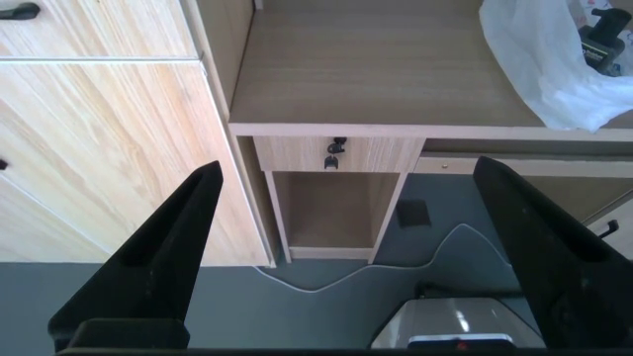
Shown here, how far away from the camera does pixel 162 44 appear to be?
1.316 ft

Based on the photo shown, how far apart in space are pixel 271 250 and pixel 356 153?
0.489m

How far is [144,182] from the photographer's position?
2.112 feet

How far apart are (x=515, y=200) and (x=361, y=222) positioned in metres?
0.974

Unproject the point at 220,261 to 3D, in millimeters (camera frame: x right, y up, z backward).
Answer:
(-288, -227, -997)

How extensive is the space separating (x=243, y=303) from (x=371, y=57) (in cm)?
83.5

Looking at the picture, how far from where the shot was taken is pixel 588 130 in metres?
0.476

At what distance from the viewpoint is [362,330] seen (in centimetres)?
101.1

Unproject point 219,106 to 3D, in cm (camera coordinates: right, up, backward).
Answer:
(-14.4, 12.2, -49.1)

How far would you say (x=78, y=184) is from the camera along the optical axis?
2.134ft

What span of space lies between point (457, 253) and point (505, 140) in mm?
660

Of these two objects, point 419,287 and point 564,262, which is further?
point 419,287

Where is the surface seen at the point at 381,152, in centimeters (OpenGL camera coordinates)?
(12.1, 6.2, -58.9)

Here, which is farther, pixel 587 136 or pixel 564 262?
pixel 587 136

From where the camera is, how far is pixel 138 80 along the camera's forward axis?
1.456ft

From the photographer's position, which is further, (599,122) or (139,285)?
(599,122)

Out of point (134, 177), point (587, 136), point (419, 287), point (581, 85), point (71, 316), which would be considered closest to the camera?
point (71, 316)

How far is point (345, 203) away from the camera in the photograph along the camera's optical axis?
3.634ft

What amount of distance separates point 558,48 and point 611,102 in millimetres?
102

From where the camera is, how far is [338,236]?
104.5 cm

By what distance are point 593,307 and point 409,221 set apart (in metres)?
1.172

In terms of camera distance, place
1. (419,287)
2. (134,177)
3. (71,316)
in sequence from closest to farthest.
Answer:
1. (71,316)
2. (134,177)
3. (419,287)

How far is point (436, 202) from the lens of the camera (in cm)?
125.2
